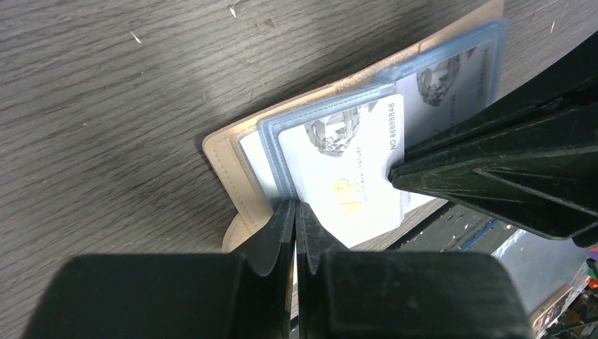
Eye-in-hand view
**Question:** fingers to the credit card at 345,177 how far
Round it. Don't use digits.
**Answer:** one inch

